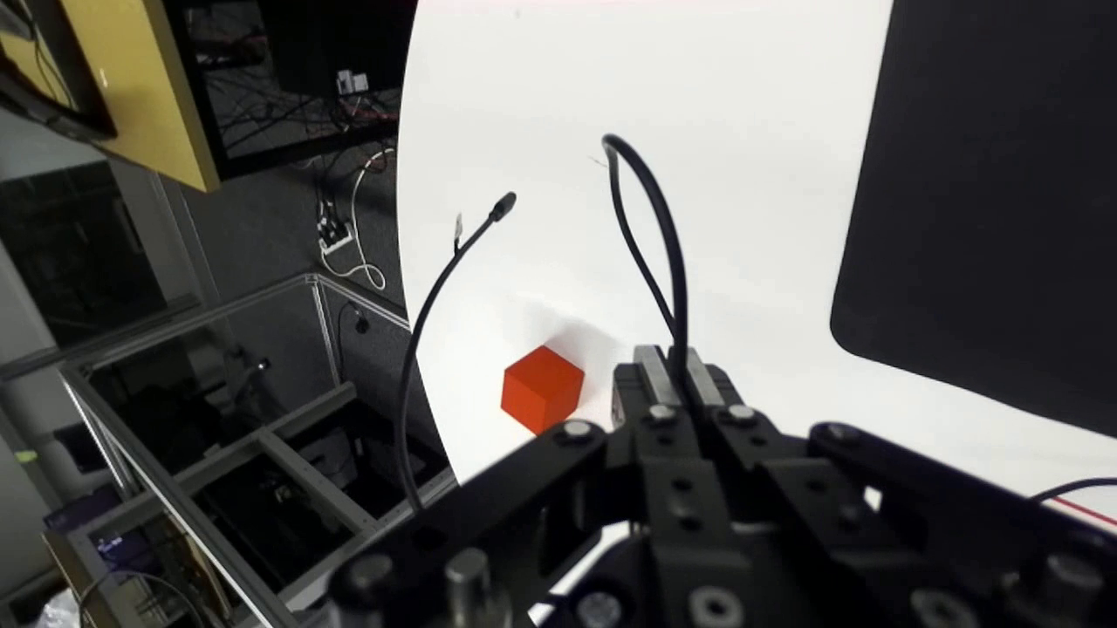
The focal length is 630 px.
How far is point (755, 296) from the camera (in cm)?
40.4
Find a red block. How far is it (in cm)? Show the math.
Pixel: (541, 395)
Opposite edges: (517, 420), (564, 358)
Apparent span = sqrt((564 - 517)**2 + (420 - 358)**2) = 78 px
Real span ~ 7.1 cm
Depth = focal length * real span / apparent span = 630 * 7.1 / 78 = 57.3 cm
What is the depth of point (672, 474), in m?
0.103
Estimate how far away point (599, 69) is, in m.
0.411
